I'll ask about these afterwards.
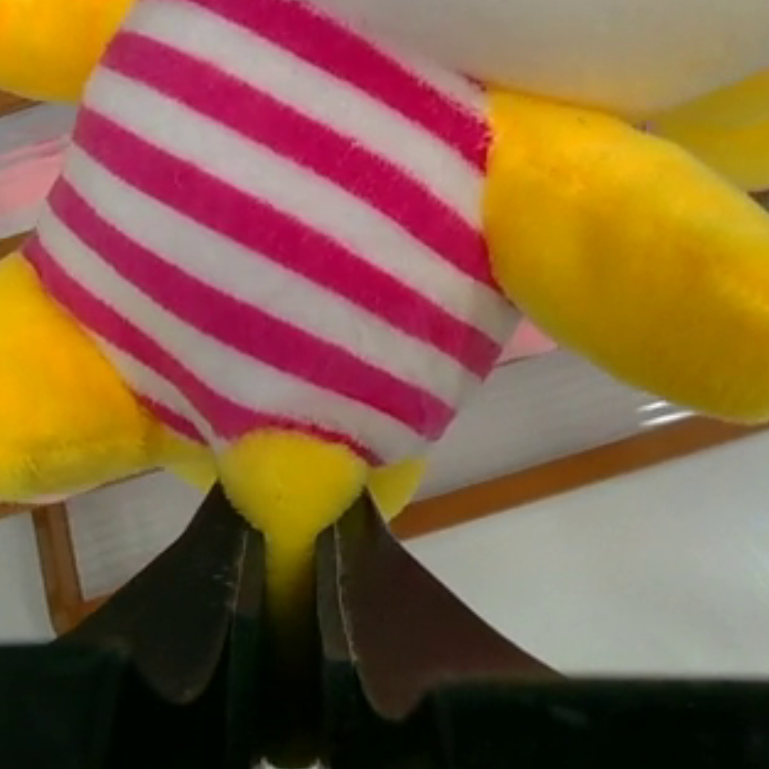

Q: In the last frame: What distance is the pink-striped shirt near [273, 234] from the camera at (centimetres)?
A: 11.3 centimeters.
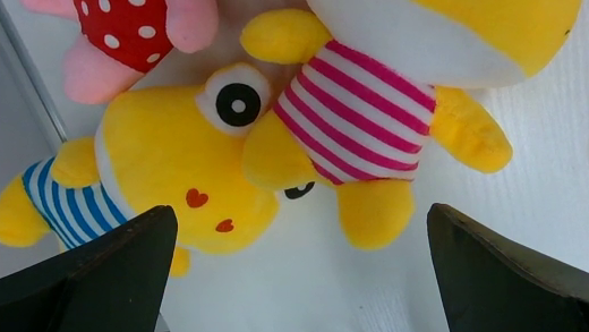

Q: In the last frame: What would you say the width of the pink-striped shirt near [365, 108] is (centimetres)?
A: 7.4 centimeters.
